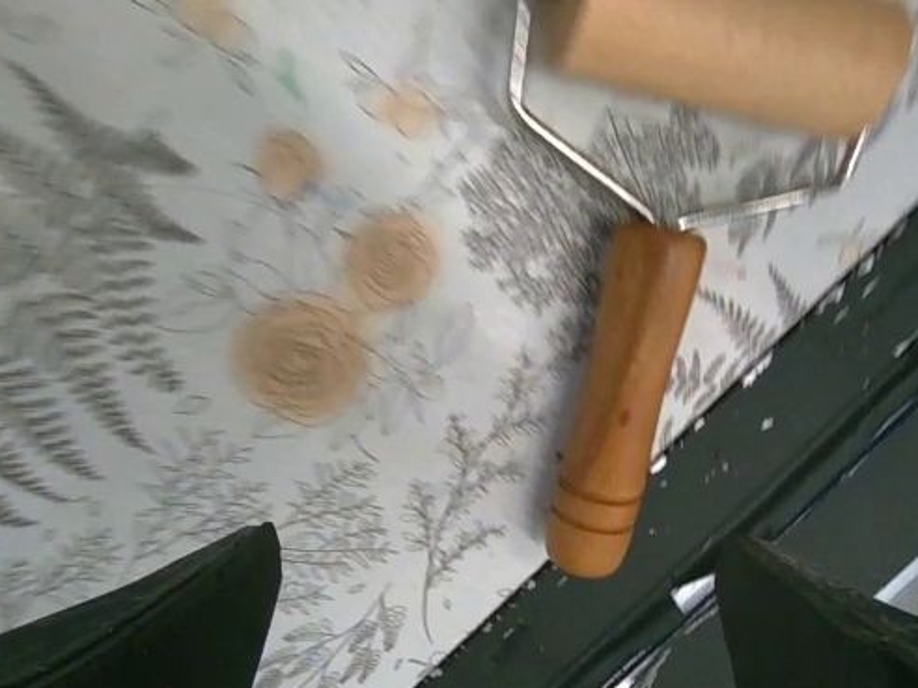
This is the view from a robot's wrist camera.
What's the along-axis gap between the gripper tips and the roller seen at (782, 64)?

0.133 meters

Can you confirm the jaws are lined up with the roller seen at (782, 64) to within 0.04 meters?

no

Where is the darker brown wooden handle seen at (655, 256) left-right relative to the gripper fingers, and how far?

0.046 meters right

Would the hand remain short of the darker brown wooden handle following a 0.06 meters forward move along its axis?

yes

